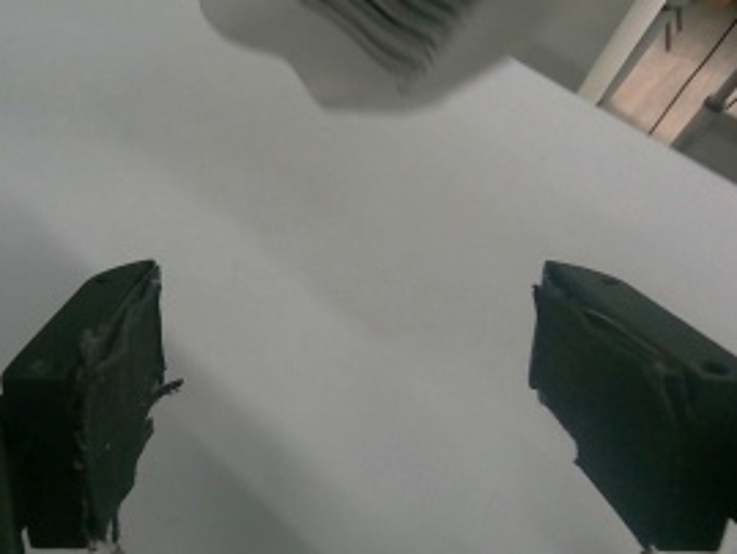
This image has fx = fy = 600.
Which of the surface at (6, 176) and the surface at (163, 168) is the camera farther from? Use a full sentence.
Depth comparison of the surface at (6, 176) and the surface at (163, 168): the farther is the surface at (163, 168).
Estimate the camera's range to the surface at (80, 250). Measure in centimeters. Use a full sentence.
Looking through the camera, the surface at (80, 250) is about 17.6 cm away.
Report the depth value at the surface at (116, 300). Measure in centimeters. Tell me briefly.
The depth of the surface at (116, 300) is 8.0 cm.
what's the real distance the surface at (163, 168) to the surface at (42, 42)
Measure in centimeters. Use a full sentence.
The 3D distance between the surface at (163, 168) and the surface at (42, 42) comes to 9.9 cm.
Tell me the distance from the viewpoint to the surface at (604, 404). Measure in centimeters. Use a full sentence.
Along the camera's viewing axis, the surface at (604, 404) is 8.3 cm out.
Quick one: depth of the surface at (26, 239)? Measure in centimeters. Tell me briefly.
The surface at (26, 239) is at a depth of 17.1 cm.
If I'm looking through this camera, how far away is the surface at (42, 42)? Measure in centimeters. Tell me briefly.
The depth of the surface at (42, 42) is 24.9 cm.
